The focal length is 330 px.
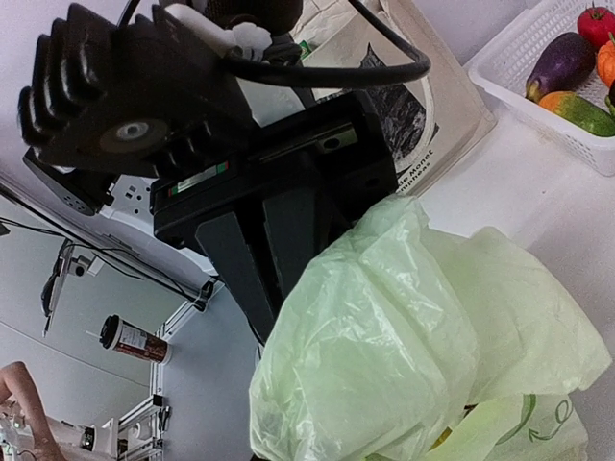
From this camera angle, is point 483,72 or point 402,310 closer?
point 402,310

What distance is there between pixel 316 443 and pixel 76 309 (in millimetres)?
1590

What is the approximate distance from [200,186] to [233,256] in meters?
0.03

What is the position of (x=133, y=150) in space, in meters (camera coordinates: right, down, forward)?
(-0.038, -0.018, 0.067)

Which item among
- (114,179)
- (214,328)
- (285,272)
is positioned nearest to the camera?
(285,272)

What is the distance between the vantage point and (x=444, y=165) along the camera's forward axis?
1.517 ft

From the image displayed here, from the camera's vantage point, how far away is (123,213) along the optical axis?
37.8 centimetres

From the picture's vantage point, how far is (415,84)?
0.36 metres

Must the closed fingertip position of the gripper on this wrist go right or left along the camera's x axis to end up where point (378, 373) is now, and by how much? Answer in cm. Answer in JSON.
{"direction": "right", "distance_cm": 2.0}

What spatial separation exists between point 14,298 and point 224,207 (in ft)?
5.45

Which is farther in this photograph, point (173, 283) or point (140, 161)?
point (173, 283)

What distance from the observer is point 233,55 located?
0.07 metres

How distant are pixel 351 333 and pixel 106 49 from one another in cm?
8.2

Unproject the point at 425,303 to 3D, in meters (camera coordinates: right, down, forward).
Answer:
(0.033, 0.019, 0.081)

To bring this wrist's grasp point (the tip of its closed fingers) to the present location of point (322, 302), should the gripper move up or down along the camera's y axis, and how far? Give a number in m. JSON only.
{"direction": "up", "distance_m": 0.032}

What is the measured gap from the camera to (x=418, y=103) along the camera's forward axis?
15.01 inches

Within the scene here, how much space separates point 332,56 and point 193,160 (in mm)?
266

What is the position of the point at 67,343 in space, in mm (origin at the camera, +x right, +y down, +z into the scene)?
(-1166, 563, 1307)

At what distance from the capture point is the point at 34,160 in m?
0.28

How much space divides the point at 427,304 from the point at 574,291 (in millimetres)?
314

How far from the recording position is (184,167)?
8.0 centimetres

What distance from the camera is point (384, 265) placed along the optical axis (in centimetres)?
9.1

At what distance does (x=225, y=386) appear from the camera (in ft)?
1.86

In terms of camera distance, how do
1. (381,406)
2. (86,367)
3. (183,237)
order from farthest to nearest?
(86,367), (183,237), (381,406)

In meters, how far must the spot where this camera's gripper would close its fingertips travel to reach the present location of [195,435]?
0.61

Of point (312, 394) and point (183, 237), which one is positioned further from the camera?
point (183, 237)

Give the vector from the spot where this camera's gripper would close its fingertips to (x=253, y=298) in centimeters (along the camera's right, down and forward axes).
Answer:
(-1.5, -3.0, 1.5)
